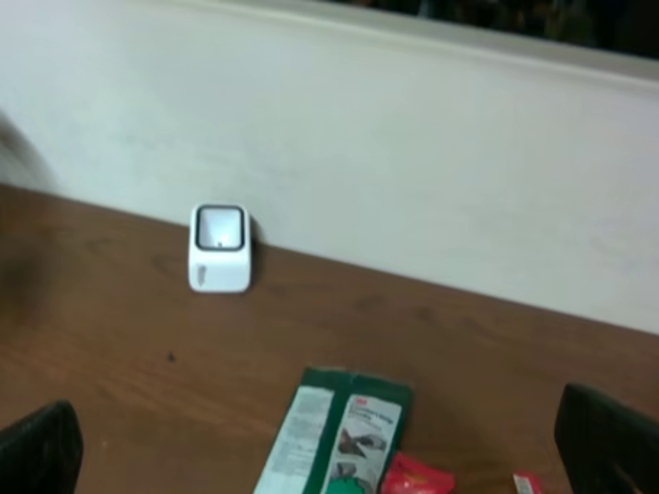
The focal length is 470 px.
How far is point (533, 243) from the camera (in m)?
0.70
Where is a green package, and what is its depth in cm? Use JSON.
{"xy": [334, 445], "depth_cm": 50.1}
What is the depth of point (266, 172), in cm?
73.4
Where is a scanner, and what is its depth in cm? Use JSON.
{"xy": [219, 249], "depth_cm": 68.6}
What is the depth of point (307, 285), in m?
0.74
